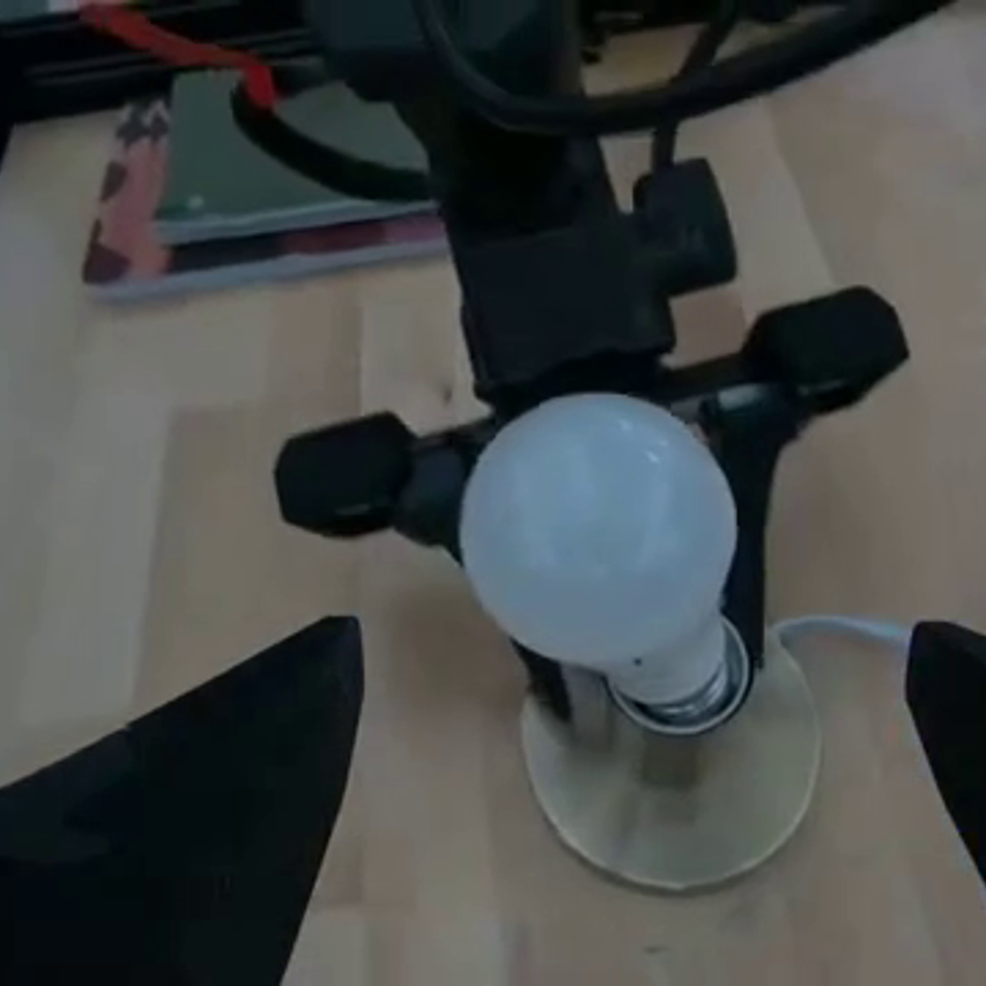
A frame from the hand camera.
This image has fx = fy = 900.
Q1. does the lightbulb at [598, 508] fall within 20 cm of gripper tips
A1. Yes

